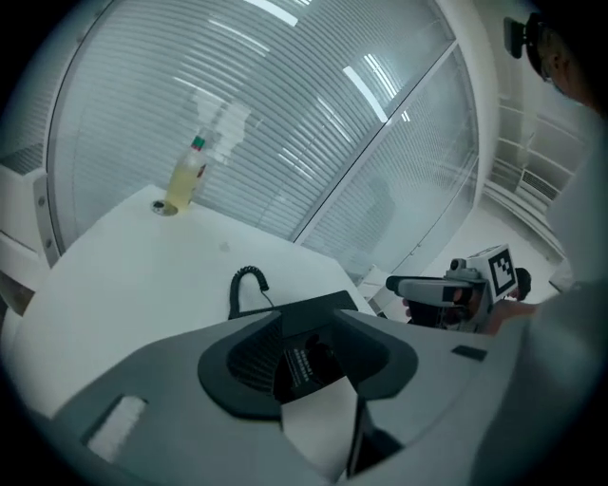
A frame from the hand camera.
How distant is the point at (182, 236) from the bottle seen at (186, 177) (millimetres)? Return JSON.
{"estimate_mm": 139}
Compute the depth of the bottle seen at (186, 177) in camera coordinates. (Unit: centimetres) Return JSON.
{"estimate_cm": 25.2}
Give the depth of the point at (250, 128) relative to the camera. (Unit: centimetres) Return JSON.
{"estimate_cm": 32.3}
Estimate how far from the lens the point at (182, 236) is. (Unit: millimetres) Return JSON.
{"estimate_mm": 239}
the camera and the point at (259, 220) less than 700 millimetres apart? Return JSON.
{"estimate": true}
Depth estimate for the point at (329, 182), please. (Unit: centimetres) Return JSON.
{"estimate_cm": 51.5}
